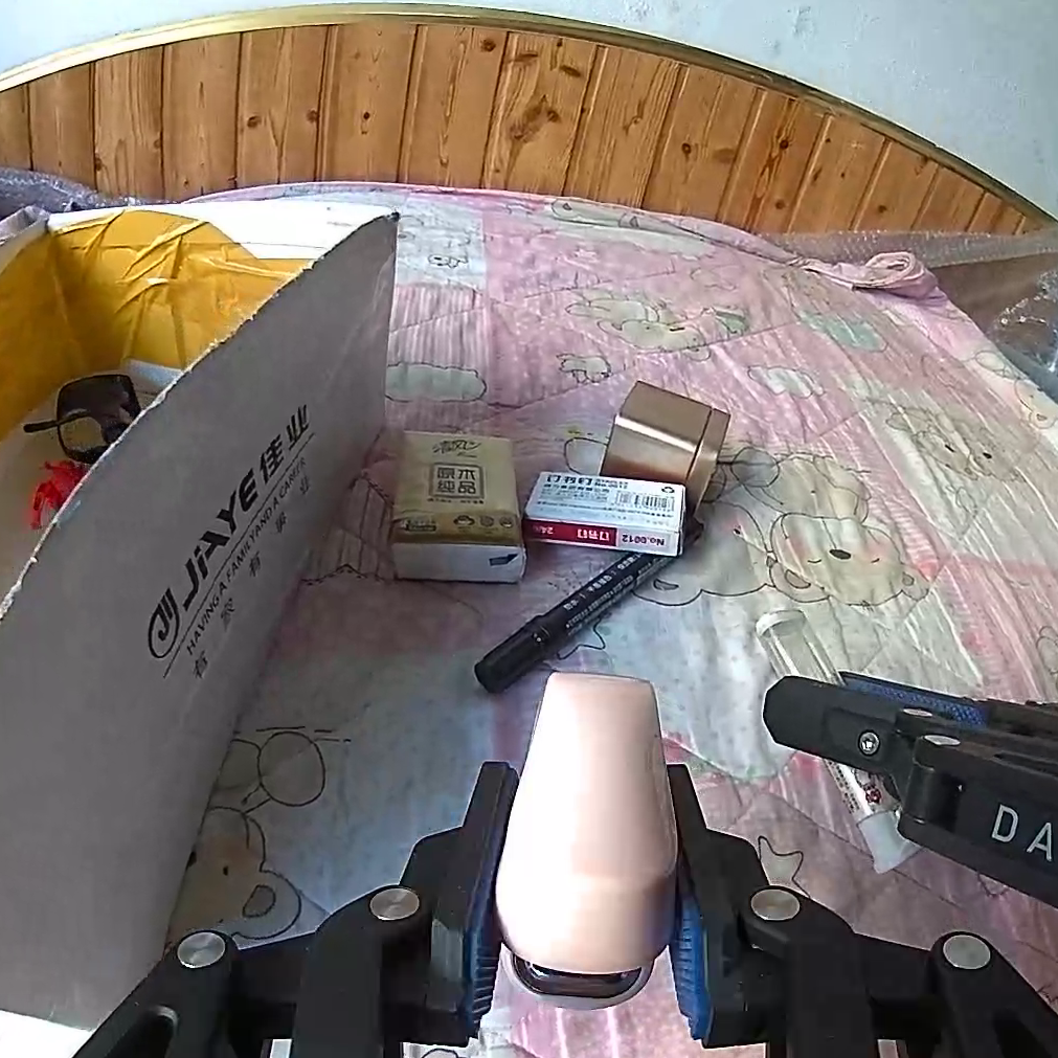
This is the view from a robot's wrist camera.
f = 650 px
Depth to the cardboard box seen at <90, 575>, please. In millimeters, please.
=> Around 100 mm.
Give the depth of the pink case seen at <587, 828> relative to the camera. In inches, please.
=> About 3 in from the camera.
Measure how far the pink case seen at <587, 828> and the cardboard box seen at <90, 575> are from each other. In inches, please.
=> Just about 4 in.
